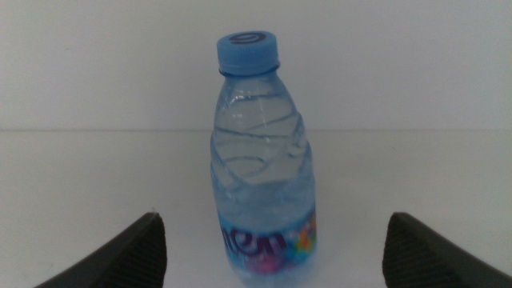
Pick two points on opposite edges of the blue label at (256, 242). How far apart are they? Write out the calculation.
True span ~ 6.0 cm
Edges: (225, 245), (315, 239)
Span in the image = sqrt((315 - 225)**2 + (245 - 239)**2) = 90 px
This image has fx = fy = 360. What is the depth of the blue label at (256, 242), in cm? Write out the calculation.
Depth = focal length * true span / span in the image = 360 * 6.0 / 90 = 24.0 cm
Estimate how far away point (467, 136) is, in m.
0.389
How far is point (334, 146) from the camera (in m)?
0.399
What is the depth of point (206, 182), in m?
0.366
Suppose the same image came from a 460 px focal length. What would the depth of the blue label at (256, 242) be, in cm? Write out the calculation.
Depth = focal length * true span / span in the image = 460 * 6.0 / 90 = 30.7 cm
